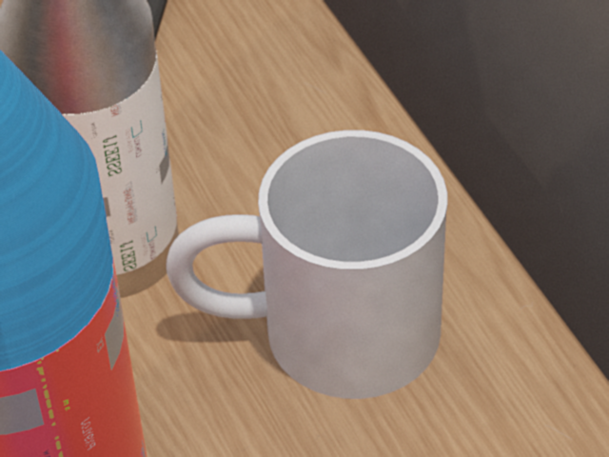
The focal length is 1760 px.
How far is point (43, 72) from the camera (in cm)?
62.4
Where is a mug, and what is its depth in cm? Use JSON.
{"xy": [329, 302], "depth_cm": 63.7}
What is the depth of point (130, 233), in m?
0.691
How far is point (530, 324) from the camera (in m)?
0.701
